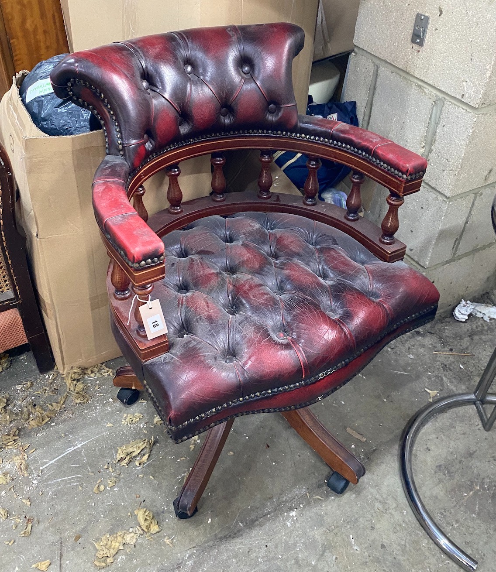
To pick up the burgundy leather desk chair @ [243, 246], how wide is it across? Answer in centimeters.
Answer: Maybe 69.6 centimeters.
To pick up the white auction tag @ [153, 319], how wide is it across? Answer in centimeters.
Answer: Maybe 3.8 centimeters.
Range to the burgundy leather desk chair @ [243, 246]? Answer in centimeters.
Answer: 180.5 centimeters.
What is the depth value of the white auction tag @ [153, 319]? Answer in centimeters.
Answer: Its depth is about 151.2 centimeters.
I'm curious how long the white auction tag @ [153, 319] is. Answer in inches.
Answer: 2.7 inches or so.
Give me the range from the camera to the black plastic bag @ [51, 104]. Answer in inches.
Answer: It's about 71.8 inches away.
